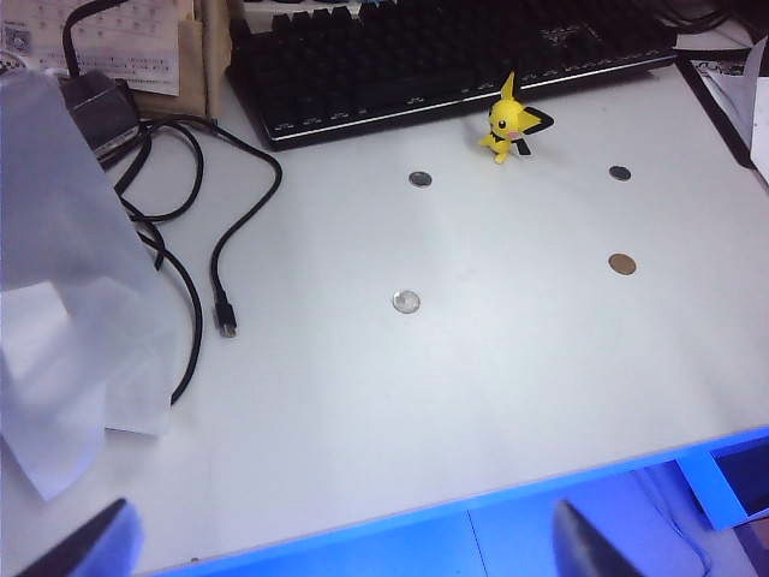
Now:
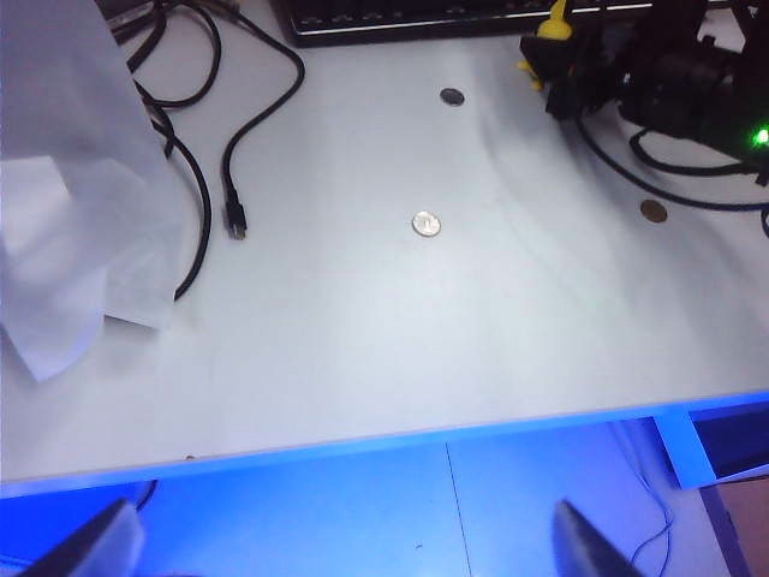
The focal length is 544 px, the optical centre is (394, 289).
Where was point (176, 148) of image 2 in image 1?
[166, 259]
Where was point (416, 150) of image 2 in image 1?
[391, 233]
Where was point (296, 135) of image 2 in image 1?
[277, 232]
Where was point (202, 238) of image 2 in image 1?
[195, 341]
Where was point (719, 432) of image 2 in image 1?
[742, 467]
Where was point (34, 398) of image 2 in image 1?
[43, 516]
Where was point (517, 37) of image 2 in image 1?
[474, 118]
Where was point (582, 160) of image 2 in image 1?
[548, 223]
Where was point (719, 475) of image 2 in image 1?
[749, 512]
